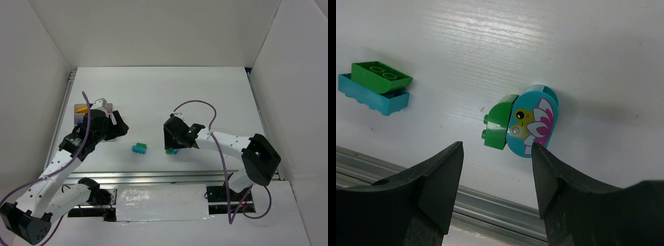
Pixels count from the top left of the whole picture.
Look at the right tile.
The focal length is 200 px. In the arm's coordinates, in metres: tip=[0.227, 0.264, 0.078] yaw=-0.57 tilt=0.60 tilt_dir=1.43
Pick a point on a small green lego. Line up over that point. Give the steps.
Small green lego: at (500, 123)
Spot straight below the gripper: (508, 131)
Error right in the image ~ -0.007 m
Error up in the image ~ 0.006 m
Image right, in the arm's axes = (cos(yaw), sin(yaw)) = (cos(-0.57), sin(-0.57)) = (0.842, -0.540)
Image up, in the arm's axes = (-sin(yaw), cos(yaw)) = (0.540, 0.842)
Move = error right * image right + error up * image up = -0.007 * (0.842, -0.540) + 0.006 * (0.540, 0.842) = (-0.003, 0.009) m
New position = tip + move = (0.227, 0.264) + (-0.003, 0.009) = (0.224, 0.273) m
Length of the move = sqrt((-0.003)**2 + 0.009**2) = 0.009 m
Lined up to begin with (within 0.02 m)? 0.009 < 0.02, so yes
